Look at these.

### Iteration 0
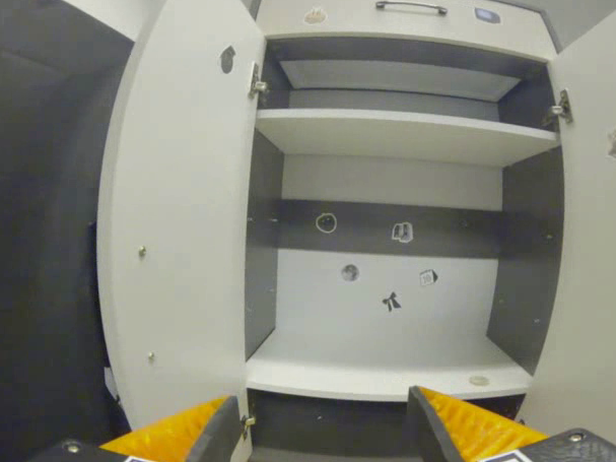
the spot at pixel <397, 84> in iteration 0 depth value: 629 millimeters

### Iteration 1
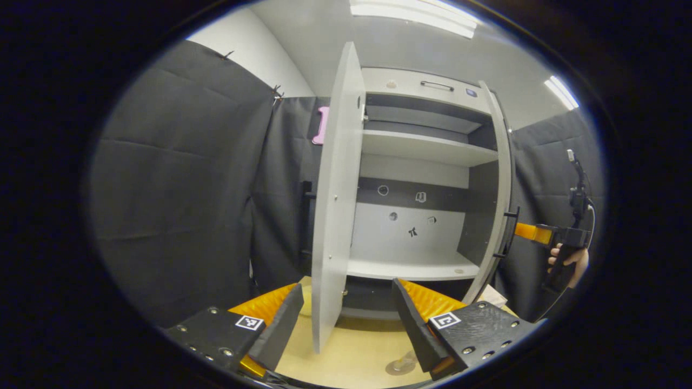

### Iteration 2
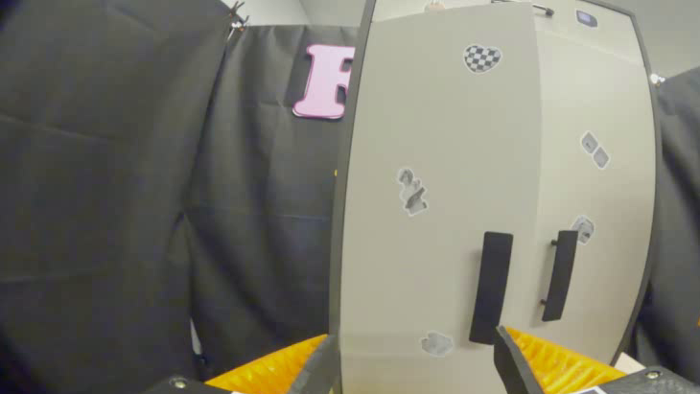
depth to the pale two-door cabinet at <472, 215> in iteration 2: 343 millimeters
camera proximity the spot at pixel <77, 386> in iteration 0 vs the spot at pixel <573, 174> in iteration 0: the spot at pixel <573, 174> in iteration 0
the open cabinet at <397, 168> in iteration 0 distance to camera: 685 millimeters
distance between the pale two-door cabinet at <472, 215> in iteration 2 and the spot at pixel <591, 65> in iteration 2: 364 millimeters
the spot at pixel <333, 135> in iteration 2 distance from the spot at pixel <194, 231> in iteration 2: 605 millimeters
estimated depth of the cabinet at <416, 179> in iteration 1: 699 millimeters
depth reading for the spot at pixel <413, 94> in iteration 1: 424 millimeters
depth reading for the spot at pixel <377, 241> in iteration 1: 740 millimeters
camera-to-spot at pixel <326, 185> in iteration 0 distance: 712 millimeters
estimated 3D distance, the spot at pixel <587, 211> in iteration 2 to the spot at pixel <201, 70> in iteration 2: 1240 millimeters
